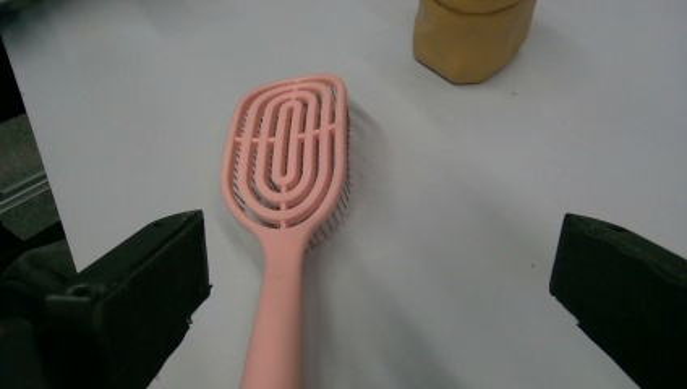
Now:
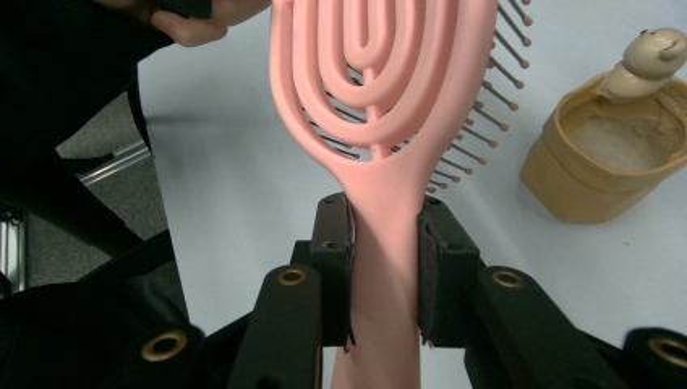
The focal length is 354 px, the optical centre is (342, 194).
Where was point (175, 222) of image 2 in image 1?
[50, 152]
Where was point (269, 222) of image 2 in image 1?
[164, 133]
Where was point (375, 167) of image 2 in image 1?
moved
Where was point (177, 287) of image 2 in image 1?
[66, 256]
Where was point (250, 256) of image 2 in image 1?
[142, 168]
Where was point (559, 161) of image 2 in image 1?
[436, 0]
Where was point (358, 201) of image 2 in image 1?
moved
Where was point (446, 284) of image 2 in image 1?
on the gripper
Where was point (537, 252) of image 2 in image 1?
[438, 112]
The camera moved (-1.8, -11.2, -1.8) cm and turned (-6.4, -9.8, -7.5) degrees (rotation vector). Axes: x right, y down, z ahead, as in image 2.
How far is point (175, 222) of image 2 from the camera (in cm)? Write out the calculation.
In image 1: (50, 152)
Lens distortion: small
Corrected for the turn = (50, 152) rotated by (6.4, 9.8, 7.5) degrees = (144, 87)
Parallax in y = 87 − 222 = -135 px
Pixels from centre = 87 − 194 = -107 px
Depth = (focal length × move down − pixels from centre × move ahead) / parallax = (354 × (-11.2) − (-107) × (-1.8)) / (-135) = (-3964.8 − 192.6) / (-135) = -4157.4 / (-135) = 30.8 cm
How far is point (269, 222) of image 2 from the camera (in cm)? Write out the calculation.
In image 1: (164, 133)
Lens distortion: small
Corrected for the turn = (164, 133) rotated by (6.4, 9.8, 7.5) degrees = (242, 79)
Parallax in y = 79 − 222 = -143 px
Pixels from centre = 79 − 194 = -115 px
Depth = (focal length × move down − pixels from centre × move ahead) / parallax = (354 × (-11.2) − (-115) × (-1.8)) / (-143) = (-3964.8 − 207) / (-143) = -4171.8 / (-143) = 29.2 cm
